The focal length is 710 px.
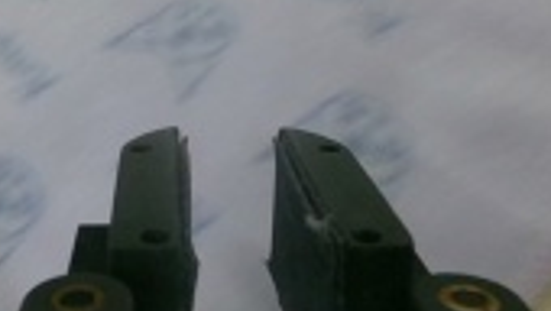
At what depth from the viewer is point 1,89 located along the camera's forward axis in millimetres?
176

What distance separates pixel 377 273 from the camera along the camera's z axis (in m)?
0.078

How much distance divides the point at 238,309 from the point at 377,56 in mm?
66

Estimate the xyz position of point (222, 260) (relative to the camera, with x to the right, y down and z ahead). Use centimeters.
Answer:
(-1.2, 2.2, 14.8)

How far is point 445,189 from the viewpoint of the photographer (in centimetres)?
14.9

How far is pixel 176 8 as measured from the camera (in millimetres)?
182

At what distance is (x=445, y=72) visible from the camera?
16.3cm

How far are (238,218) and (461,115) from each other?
53 mm

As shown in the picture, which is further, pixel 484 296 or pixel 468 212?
pixel 468 212

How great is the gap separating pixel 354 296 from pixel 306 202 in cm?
1.5

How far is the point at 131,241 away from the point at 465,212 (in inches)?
3.47

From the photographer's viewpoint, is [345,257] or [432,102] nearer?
[345,257]

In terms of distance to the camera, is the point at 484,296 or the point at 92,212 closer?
the point at 484,296

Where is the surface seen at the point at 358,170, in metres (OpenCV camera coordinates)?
(0.010, 0.002, 0.095)

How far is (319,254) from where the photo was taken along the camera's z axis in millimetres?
83

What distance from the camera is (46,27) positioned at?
18.4cm

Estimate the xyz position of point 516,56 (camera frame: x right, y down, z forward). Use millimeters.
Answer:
(52, -22, 163)

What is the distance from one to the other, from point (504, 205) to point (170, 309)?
0.091m

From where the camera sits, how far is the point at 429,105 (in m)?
0.160

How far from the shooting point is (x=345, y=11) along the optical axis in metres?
0.175

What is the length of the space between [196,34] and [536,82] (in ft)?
0.257
